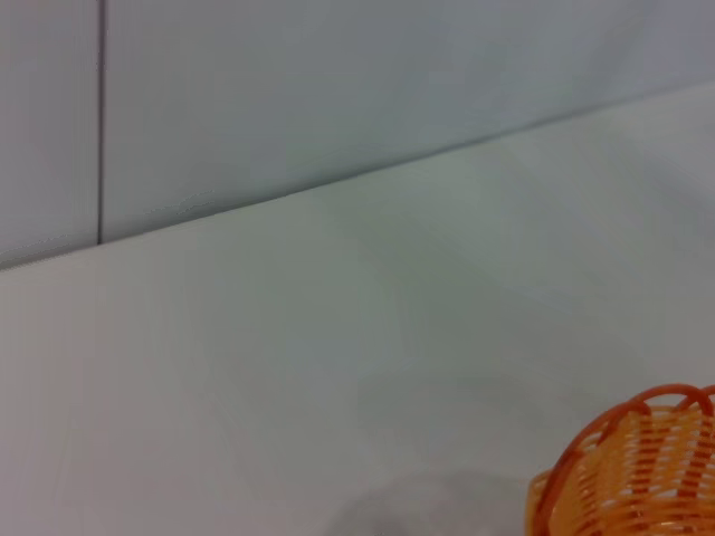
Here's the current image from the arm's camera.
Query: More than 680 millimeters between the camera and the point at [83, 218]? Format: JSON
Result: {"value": false}
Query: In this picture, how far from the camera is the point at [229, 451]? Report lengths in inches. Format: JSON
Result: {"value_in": 12.7}
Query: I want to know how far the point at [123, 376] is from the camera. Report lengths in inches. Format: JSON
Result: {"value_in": 13.1}
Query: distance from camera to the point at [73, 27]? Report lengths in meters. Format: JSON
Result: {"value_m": 0.283}
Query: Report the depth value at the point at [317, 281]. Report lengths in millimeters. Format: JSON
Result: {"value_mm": 414}
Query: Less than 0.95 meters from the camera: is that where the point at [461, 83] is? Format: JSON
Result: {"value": true}
